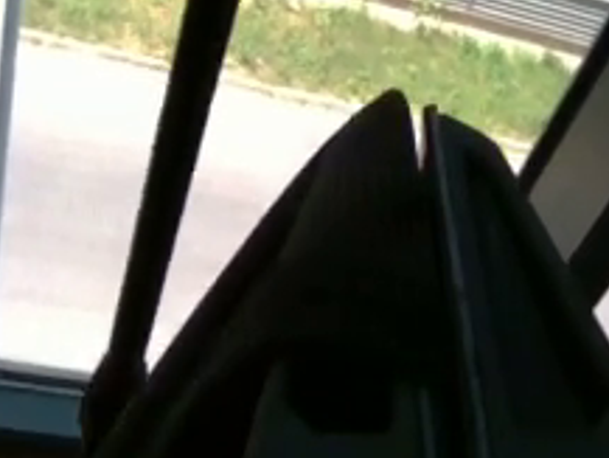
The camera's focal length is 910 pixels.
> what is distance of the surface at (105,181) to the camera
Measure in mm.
1352
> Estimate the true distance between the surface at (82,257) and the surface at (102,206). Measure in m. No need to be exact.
0.11
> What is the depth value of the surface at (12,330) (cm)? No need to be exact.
151
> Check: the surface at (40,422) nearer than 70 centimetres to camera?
No
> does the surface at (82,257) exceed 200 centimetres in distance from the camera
No
